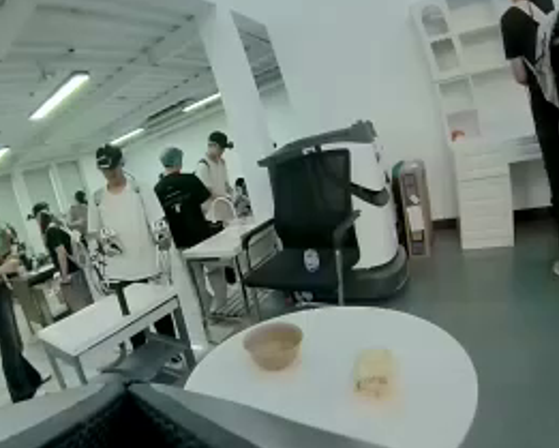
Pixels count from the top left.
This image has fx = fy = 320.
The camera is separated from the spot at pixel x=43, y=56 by 2.24m.
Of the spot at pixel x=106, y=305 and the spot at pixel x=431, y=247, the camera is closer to the spot at pixel x=106, y=305.
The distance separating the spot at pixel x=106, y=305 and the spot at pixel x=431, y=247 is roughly 2.51m.
